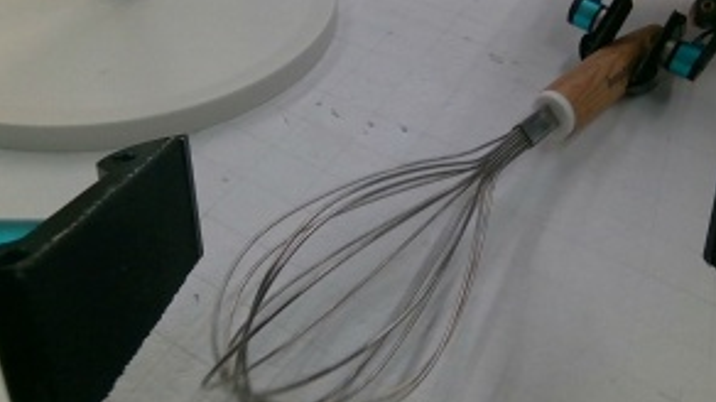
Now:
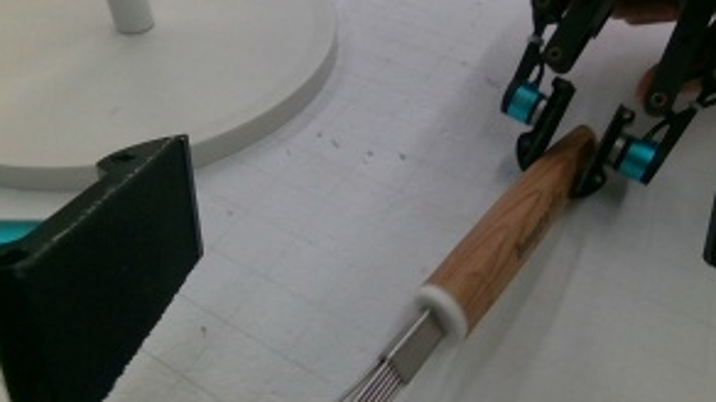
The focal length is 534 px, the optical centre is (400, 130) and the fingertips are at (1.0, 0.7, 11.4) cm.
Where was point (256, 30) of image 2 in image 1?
out of view
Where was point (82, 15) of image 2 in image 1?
out of view
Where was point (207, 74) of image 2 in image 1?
[202, 39]
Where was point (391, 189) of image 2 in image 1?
[392, 161]
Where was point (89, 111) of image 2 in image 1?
[78, 71]
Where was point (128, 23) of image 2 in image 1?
out of view
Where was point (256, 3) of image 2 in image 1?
out of view
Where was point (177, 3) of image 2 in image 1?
out of view
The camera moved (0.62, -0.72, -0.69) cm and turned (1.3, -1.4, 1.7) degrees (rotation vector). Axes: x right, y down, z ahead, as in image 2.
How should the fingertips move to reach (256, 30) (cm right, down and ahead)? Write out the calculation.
Match in image 1: out of view, so can't triangulate
Depth ≈ 28.4 cm
Right of the camera = (x − centre x) × depth ÷ focal length = (256 − 400) × 28.4 ÷ 534 = -7.7 cm
Down from the camera = (y − centre y) × depth ÷ focal length = (30 − 130) × 28.4 ÷ 534 = -5.3 cm
Offset = (right, down, depth) − fingertips = (-7.7, -5.3, 28.4) − (1.0, 0.7, 11.4) = (-8.7, -6.0, 17.0) cm
Between the fingers? no
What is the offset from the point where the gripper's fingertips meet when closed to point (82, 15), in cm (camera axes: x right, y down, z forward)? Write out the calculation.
Match in image 1: out of view, so can't triangulate
Depth ≈ 28.3 cm
Right of the camera = (x − centre x) × depth ÷ focal length = (82 − 400) × 28.3 ÷ 534 = -16.9 cm
Down from the camera = (y − centre y) × depth ÷ focal length = (15 − 130) × 28.3 ÷ 534 = -6.1 cm
Offset = (right, down, depth) − fingertips = (-16.9, -6.1, 28.3) − (1.0, 0.7, 11.4) = (-17.9, -6.8, 16.9) cm
Between the fingers? no
